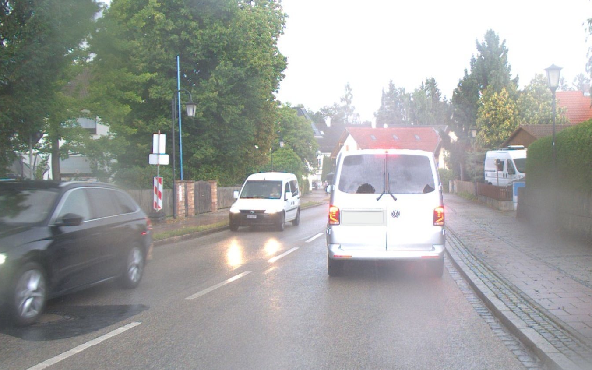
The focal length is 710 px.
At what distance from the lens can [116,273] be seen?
942 cm

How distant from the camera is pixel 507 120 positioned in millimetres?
44311

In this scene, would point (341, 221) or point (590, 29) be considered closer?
point (341, 221)

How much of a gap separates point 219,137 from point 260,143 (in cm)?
583

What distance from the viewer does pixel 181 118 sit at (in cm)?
2992

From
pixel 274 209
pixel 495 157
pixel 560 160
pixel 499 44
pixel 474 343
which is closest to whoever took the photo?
pixel 474 343

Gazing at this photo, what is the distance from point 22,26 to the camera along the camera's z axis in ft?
50.7

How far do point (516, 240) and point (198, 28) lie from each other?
2085 centimetres

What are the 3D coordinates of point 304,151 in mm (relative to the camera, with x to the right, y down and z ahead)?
(813, -3212, 71489)

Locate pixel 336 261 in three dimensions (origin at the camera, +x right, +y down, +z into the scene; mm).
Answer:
(601, 1072, 10432)

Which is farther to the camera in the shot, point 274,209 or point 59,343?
point 274,209

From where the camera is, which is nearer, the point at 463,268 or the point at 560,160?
the point at 463,268

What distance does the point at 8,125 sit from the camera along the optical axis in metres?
15.5

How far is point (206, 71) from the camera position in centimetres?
3497

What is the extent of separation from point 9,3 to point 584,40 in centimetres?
1491

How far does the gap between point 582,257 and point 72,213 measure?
8.42 meters

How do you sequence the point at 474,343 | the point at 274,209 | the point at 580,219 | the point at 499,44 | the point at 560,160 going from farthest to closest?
the point at 499,44
the point at 274,209
the point at 560,160
the point at 580,219
the point at 474,343

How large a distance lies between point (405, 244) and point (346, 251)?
88 cm

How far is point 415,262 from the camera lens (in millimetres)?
10314

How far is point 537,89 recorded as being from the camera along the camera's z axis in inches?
1770

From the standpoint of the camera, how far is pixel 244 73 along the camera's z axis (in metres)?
33.0

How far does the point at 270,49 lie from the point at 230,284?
30662mm

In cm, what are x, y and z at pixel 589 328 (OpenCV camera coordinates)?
(281, 131, 659)
